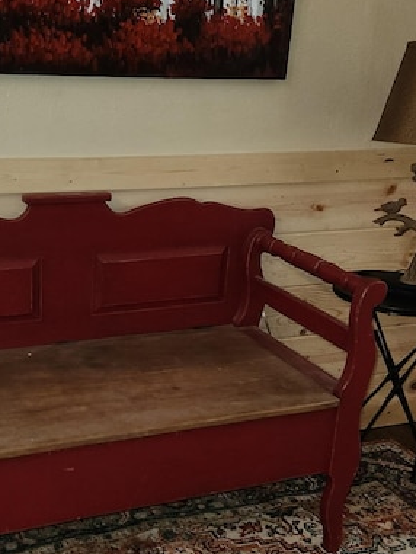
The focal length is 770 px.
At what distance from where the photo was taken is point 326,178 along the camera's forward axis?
97.3 inches

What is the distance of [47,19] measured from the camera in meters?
1.95

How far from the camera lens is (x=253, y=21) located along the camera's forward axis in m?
2.21

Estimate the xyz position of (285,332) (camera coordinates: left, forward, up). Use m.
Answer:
(-0.25, 2.55, -0.18)

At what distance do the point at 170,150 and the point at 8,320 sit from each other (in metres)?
0.68

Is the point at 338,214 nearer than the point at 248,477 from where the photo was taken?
No

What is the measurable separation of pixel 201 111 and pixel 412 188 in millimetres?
841

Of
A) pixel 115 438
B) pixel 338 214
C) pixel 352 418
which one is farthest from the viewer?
pixel 338 214

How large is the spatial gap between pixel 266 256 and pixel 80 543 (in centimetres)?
103

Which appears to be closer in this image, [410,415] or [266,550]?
[266,550]

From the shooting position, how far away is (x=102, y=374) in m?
1.97

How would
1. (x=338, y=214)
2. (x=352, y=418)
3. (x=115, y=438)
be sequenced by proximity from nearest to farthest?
1. (x=115, y=438)
2. (x=352, y=418)
3. (x=338, y=214)

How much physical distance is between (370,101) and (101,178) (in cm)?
92

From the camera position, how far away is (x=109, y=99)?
2.11m

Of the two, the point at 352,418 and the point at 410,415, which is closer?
the point at 352,418

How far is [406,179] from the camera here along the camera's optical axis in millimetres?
2655

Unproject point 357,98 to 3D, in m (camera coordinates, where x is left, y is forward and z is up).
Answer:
(-0.46, 2.48, 0.56)

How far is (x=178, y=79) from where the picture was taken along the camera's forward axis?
218 cm

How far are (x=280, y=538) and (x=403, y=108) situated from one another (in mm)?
1246

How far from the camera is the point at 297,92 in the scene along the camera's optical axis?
7.80 feet

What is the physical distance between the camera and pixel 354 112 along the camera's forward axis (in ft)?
8.17

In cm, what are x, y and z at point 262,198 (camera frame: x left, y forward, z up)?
(-16, 240, 24)

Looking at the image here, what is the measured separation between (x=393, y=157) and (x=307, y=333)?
25.0 inches
